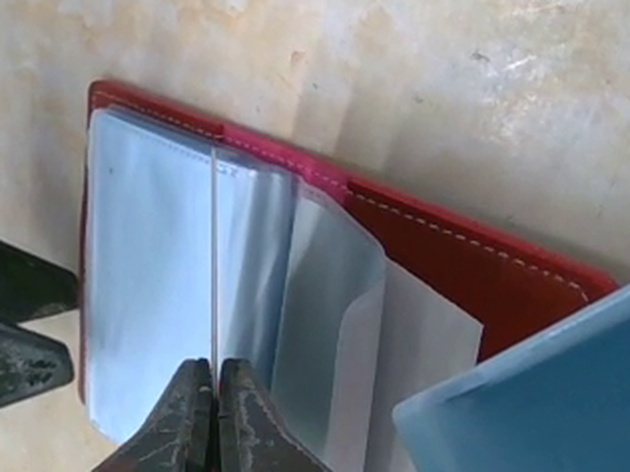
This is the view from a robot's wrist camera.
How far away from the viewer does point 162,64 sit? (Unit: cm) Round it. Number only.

22

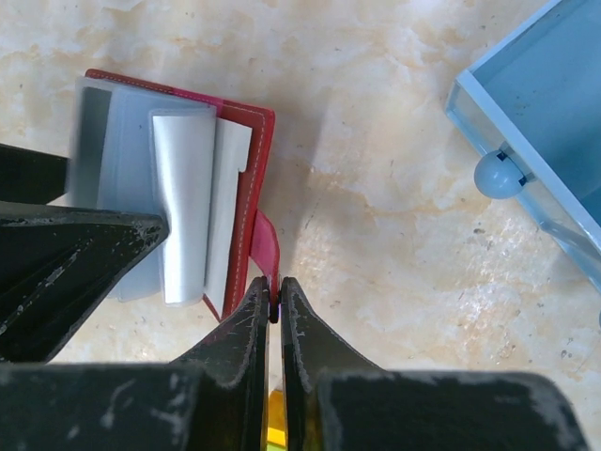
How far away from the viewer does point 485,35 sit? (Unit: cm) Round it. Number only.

19

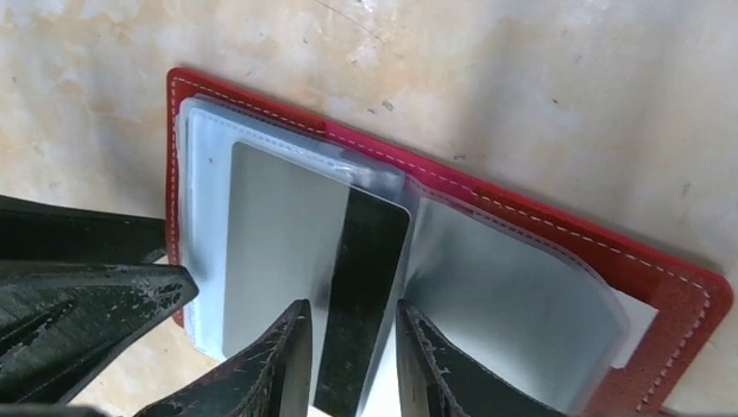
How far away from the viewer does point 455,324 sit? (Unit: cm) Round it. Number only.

14

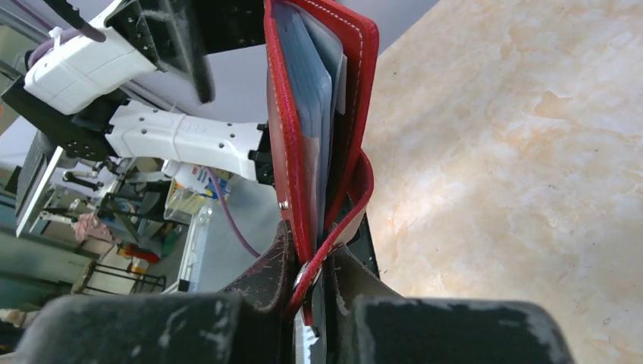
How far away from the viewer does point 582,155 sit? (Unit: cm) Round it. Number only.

29

